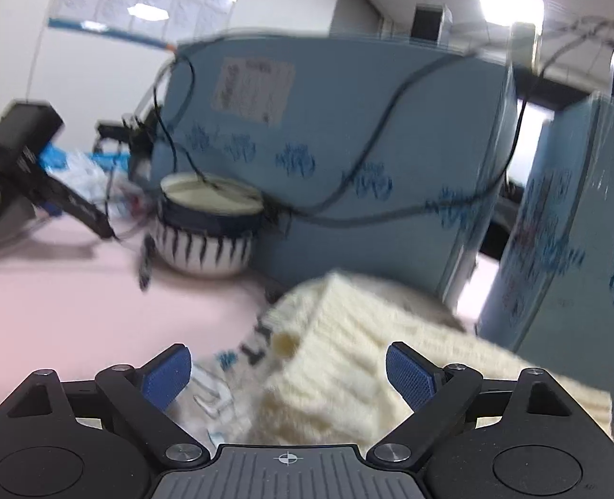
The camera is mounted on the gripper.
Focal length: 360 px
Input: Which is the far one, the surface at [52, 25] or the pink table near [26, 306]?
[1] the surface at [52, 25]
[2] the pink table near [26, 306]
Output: 1
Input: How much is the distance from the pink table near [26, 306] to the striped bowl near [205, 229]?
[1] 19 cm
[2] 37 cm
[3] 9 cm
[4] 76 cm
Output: 1
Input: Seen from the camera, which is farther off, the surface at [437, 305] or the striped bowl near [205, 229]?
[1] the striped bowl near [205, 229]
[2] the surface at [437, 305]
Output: 1
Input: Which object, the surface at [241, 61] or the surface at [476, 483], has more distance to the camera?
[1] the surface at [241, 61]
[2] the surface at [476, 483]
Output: 1
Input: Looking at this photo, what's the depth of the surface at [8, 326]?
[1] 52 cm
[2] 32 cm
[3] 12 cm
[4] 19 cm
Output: 4
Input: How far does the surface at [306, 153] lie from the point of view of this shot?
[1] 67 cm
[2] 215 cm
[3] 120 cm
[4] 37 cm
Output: 4
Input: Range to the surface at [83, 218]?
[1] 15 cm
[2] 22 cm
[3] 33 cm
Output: 3
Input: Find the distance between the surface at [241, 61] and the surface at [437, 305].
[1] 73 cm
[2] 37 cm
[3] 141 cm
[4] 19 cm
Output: 2
